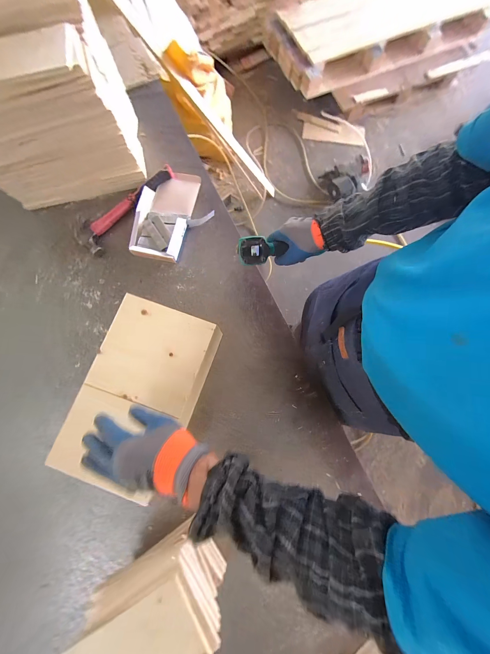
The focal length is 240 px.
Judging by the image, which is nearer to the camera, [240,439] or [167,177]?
[240,439]

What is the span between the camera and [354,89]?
5.434 feet

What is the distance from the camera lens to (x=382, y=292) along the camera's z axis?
345mm

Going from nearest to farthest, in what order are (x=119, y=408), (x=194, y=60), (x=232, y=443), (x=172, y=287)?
(x=119, y=408) < (x=232, y=443) < (x=172, y=287) < (x=194, y=60)

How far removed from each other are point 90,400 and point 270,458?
397mm

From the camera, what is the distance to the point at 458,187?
338 mm

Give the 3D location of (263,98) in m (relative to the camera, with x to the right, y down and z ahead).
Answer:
(0.135, -1.644, 1.695)

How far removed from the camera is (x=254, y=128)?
1.692m

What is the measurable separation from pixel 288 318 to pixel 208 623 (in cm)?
124.4

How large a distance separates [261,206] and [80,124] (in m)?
1.184

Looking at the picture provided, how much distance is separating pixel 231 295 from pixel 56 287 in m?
0.473

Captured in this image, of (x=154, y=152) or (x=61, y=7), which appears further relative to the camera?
(x=154, y=152)

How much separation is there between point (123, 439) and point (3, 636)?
2.061ft

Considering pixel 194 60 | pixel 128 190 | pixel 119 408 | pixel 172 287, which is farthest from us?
pixel 194 60

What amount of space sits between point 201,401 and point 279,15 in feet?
8.185

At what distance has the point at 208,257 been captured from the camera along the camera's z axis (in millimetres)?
653

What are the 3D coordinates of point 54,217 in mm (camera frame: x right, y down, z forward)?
(-550, -316, 680)

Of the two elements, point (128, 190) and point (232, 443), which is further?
point (128, 190)

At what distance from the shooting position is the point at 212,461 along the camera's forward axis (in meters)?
0.304

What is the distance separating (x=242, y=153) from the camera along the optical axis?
1339 mm

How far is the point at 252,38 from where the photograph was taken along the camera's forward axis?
5.639ft

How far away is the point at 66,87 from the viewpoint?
45.7 cm

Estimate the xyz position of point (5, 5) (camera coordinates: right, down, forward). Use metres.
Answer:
(-0.457, -0.612, 0.448)
